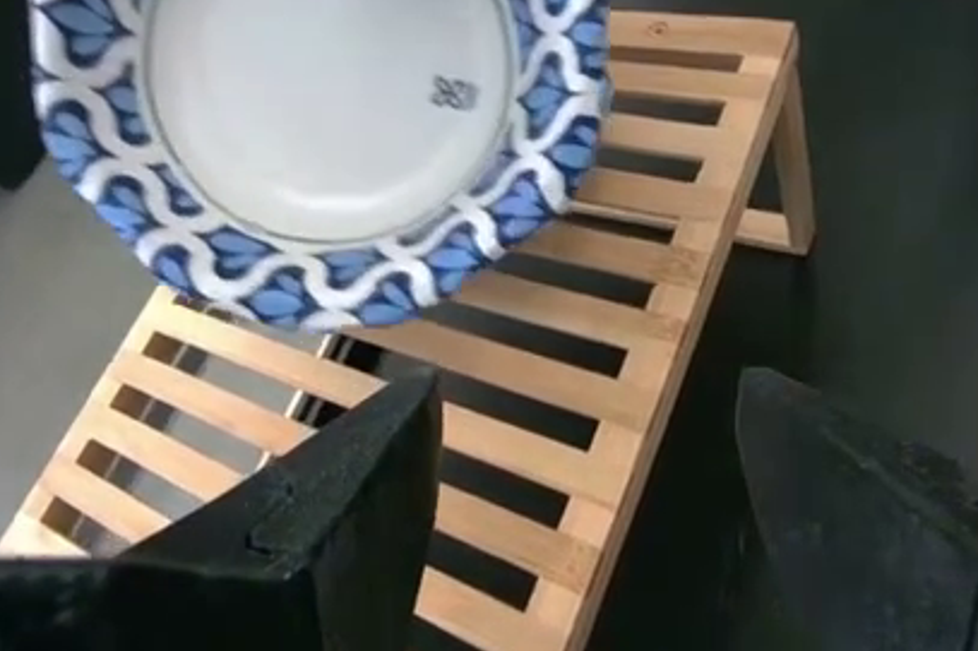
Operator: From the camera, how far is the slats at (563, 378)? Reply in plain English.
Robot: About 274 millimeters.
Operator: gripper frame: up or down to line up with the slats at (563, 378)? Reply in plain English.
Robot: For pointing at the slats at (563, 378), the required vertical shift in the tool frame is down.
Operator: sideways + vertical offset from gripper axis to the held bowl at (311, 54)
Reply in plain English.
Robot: It's 88 millimeters left and 31 millimeters up in the gripper's frame.
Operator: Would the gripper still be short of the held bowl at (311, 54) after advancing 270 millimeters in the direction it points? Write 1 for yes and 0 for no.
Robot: 0
